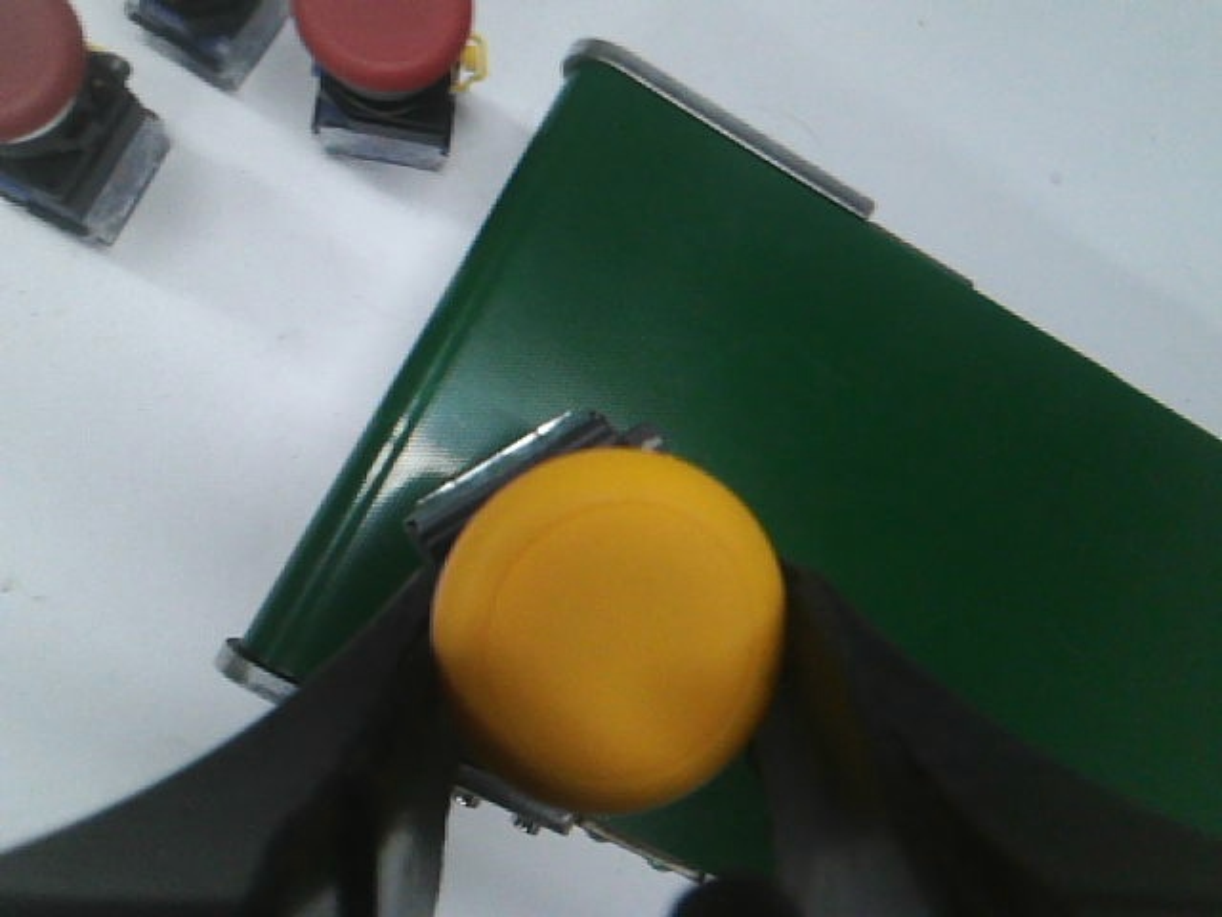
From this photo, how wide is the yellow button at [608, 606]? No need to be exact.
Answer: I'd estimate 4 cm.
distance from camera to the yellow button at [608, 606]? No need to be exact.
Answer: It's roughly 10 cm from the lens.
